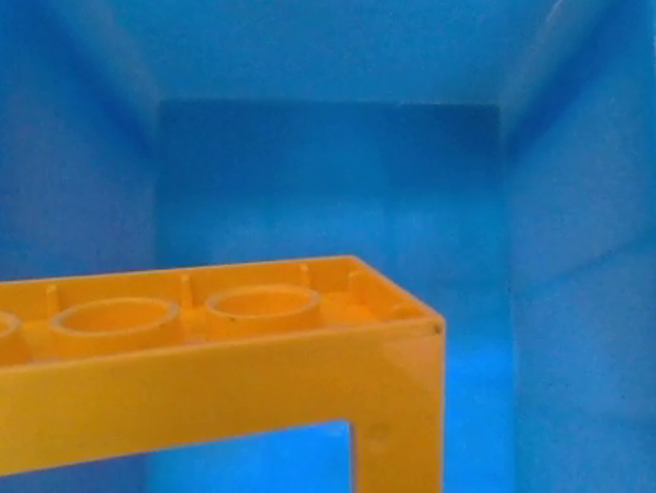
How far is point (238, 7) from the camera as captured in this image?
0.620ft

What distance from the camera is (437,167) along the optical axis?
233mm

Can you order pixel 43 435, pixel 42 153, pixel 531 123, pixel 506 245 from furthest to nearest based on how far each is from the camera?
pixel 506 245 → pixel 531 123 → pixel 42 153 → pixel 43 435

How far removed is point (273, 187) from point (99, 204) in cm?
6.7

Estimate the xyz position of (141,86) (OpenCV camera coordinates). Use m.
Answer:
(-0.060, -0.051, 0.217)

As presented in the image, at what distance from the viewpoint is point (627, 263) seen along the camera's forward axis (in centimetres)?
14.2

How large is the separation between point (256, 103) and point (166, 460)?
0.128 metres

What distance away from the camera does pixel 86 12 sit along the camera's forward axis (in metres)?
0.172

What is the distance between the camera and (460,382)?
21.9 cm

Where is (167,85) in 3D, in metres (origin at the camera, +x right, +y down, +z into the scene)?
(-0.054, -0.055, 0.230)

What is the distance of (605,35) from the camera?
15.2 centimetres

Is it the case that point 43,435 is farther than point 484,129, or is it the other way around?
point 484,129

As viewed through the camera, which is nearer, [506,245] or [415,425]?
[415,425]

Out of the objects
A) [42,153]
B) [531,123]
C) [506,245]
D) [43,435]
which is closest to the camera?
[43,435]

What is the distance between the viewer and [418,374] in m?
0.063

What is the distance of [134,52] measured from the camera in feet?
0.672

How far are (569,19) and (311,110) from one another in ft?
0.323

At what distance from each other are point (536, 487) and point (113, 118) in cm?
16.9

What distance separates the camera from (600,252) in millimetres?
154

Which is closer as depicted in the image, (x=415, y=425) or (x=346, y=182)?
(x=415, y=425)

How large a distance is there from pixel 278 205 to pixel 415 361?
0.173 metres

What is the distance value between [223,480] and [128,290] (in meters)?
0.152

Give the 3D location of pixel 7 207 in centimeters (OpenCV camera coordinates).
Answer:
(-6.4, -0.7, 13.5)
